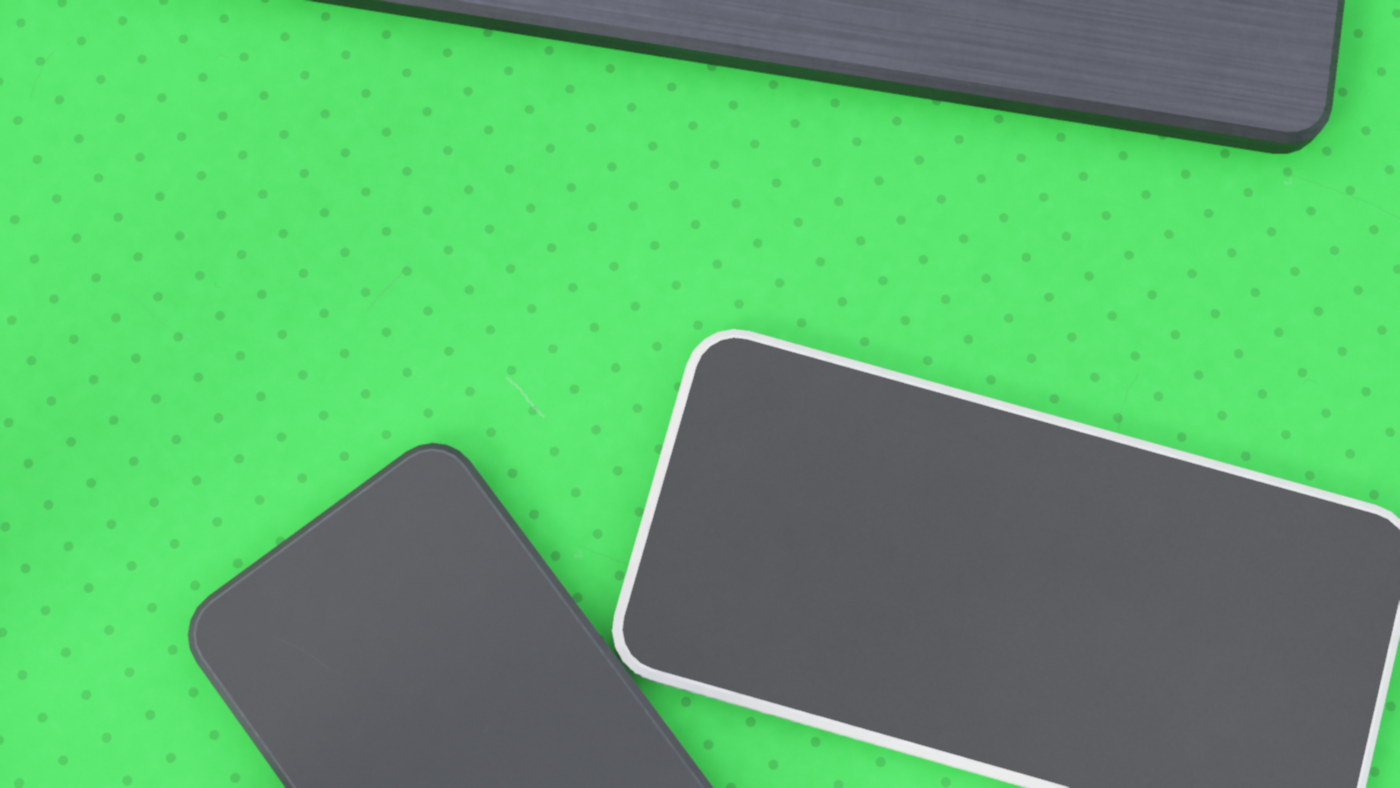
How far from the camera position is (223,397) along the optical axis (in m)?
0.486

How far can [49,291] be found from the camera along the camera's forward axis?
0.489m

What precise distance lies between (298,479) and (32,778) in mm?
81

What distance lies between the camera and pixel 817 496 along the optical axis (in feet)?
1.556

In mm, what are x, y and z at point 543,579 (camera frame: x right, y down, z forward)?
(-32, 38, 471)

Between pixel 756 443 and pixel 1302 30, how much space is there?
0.146 meters

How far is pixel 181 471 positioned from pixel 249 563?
0.024 meters

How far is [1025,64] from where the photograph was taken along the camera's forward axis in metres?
0.488

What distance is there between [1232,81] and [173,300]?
22.9 cm

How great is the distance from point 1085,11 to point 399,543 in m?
0.183

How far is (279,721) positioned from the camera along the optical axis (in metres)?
0.465

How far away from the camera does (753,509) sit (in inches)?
18.65

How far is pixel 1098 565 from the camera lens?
47.2 centimetres

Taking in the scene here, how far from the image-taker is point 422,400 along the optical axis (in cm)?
48.6

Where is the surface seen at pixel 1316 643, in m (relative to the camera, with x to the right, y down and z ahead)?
(0.126, 0.051, 0.469)

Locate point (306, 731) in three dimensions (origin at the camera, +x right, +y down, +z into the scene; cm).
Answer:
(-7.9, 6.8, 46.5)

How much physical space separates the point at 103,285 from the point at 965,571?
0.191 meters

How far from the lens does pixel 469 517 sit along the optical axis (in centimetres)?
47.3
